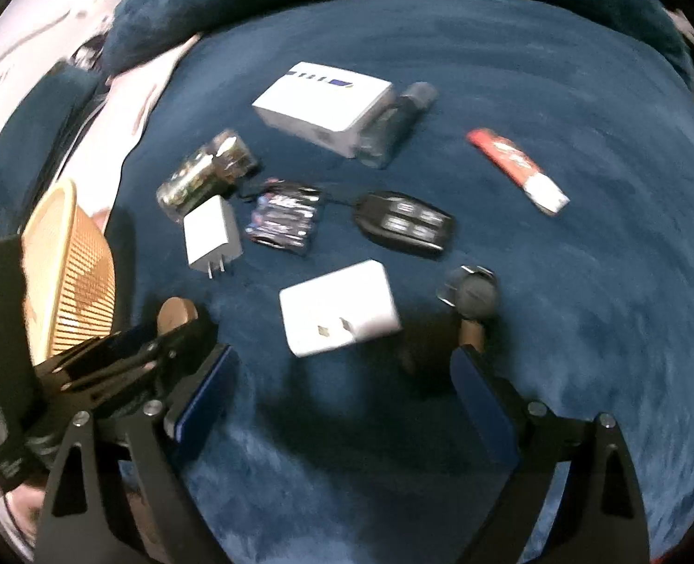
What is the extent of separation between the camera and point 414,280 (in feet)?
0.55

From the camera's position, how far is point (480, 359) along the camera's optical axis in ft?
0.32

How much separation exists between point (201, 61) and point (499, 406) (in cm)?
64.2

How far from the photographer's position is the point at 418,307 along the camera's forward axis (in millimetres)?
164

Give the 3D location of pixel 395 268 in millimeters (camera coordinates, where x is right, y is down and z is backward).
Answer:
(30, -9, -174)

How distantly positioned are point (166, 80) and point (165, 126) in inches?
8.34

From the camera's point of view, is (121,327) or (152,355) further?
(121,327)

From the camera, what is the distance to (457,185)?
17.8 centimetres

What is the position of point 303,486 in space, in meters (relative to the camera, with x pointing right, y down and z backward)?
(-0.027, 0.131, -0.147)

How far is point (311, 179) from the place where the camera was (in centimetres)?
21.1

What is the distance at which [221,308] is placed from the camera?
0.20m

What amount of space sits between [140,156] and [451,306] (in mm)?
439

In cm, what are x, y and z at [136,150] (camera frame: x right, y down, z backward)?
(-32.6, -20.2, -31.9)

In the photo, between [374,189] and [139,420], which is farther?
[374,189]

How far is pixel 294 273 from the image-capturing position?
191mm

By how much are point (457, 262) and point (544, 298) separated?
0.199 feet

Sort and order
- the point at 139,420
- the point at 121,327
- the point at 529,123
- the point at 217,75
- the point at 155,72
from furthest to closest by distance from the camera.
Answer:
the point at 155,72
the point at 217,75
the point at 121,327
the point at 529,123
the point at 139,420

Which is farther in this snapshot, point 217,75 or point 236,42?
point 236,42

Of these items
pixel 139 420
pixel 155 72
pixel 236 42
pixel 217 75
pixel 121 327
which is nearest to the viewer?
pixel 139 420

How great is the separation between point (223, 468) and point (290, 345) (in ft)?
0.37

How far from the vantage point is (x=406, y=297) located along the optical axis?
0.17 meters

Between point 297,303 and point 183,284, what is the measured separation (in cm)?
11.8

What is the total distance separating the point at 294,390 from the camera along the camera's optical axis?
168 mm
